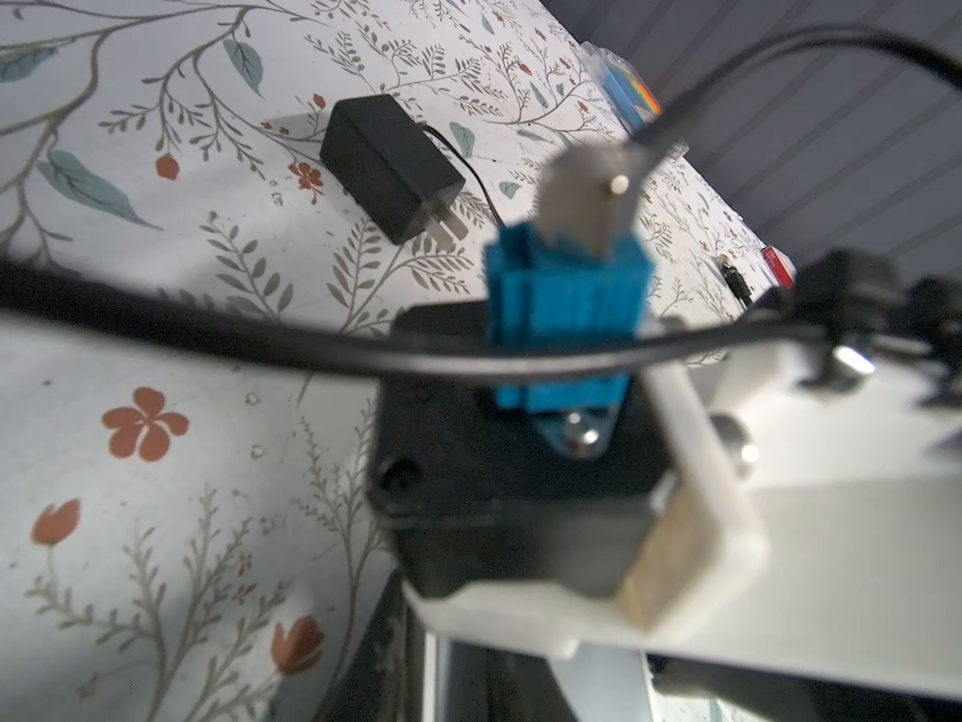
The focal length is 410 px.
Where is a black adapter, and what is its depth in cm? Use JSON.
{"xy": [388, 168], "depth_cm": 15.5}
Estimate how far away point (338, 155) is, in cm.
16.5
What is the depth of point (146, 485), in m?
0.093
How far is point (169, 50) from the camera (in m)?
0.156
